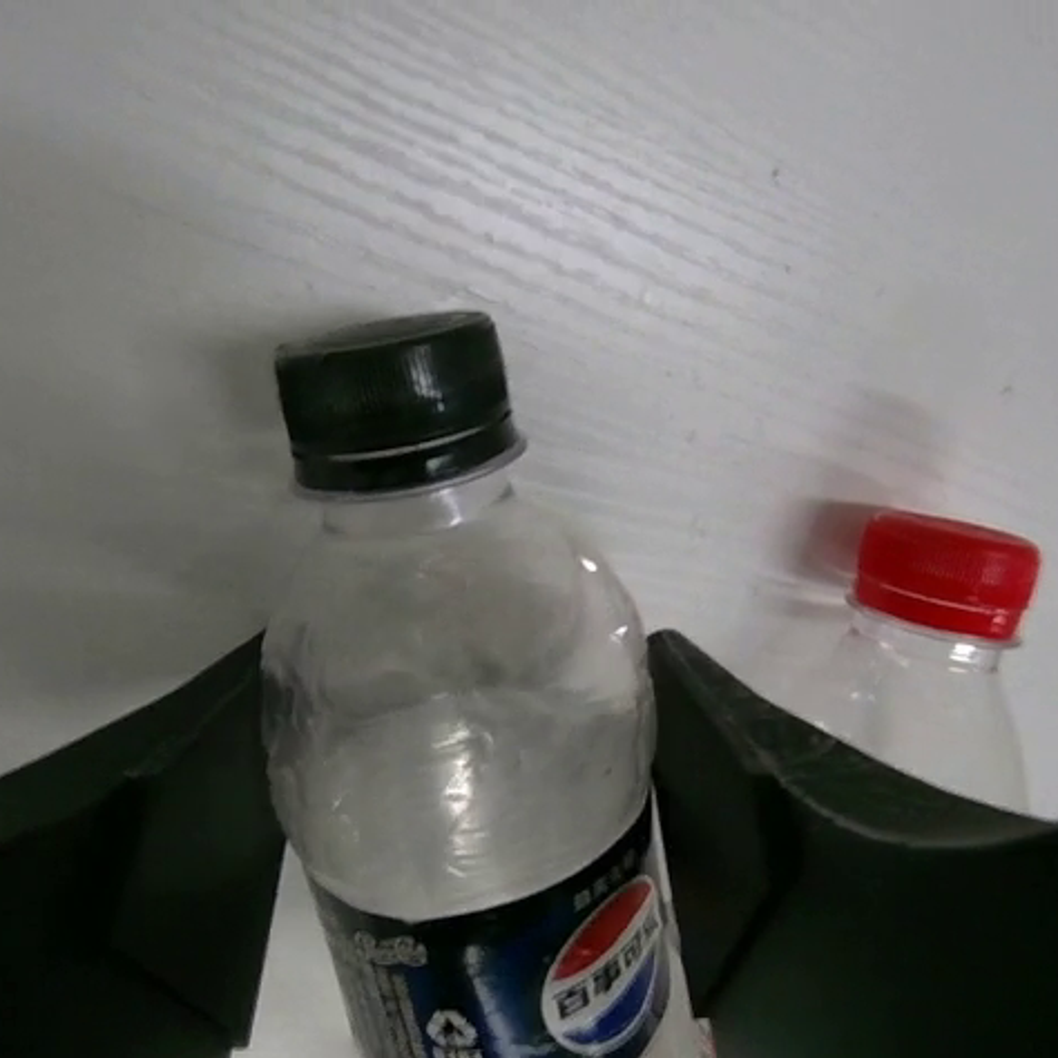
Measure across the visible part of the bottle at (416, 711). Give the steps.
Actual size ≈ 5.3 cm
Endpoints: (266, 731), (649, 680)
Apparent size = √((649 − 266)² + (731 − 680)²) = 386 px
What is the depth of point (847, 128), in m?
0.152
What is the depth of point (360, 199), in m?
0.130
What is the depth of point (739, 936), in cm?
8.1
